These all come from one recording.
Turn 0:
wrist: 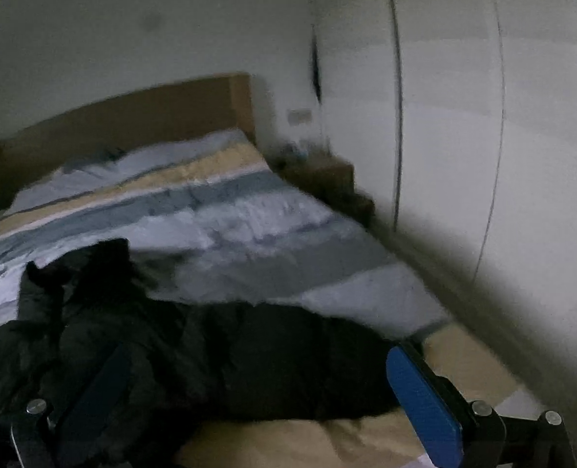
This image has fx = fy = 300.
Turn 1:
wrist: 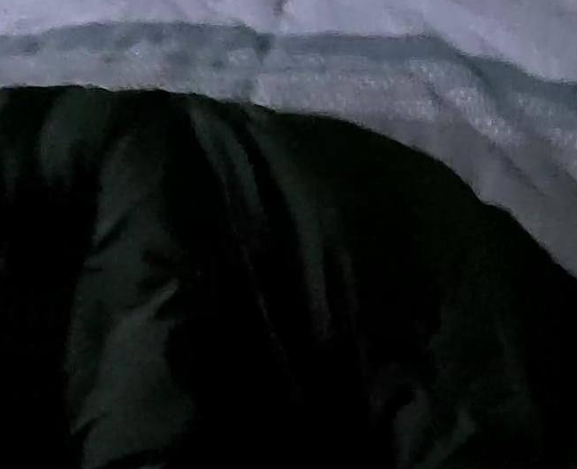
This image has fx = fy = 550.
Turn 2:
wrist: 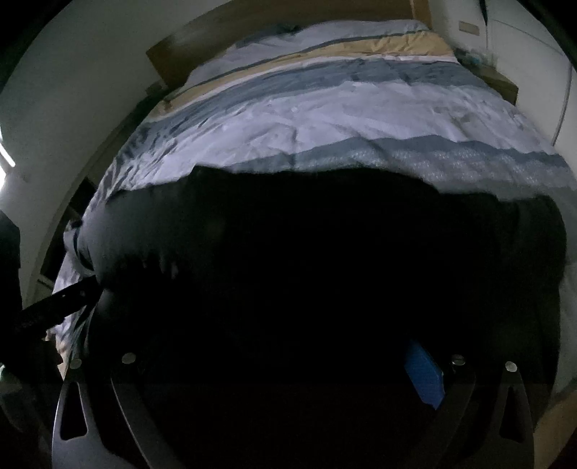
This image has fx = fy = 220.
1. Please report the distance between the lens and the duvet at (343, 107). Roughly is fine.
17 in
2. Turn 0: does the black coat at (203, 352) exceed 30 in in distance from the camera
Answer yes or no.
no
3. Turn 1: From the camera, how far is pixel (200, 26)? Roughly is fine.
16 in
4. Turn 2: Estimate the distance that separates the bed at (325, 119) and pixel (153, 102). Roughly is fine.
62 in
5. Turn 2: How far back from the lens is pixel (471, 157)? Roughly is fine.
10 in
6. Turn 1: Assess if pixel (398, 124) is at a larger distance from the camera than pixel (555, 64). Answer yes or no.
no
